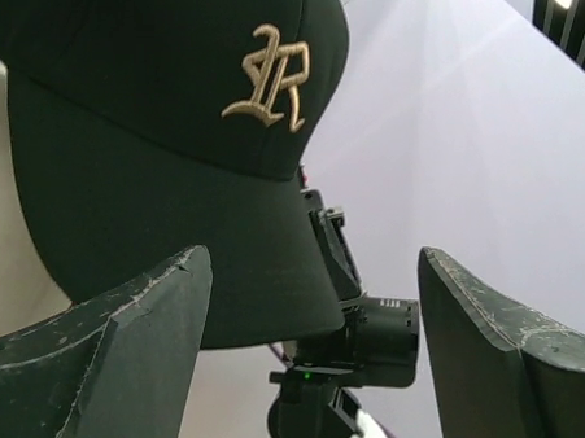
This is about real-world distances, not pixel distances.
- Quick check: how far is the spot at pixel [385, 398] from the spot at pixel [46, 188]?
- Around 0.672 m.
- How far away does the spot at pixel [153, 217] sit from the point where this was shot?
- The spot at pixel [153, 217] sits about 0.212 m away.
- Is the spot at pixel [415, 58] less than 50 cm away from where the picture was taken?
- nope
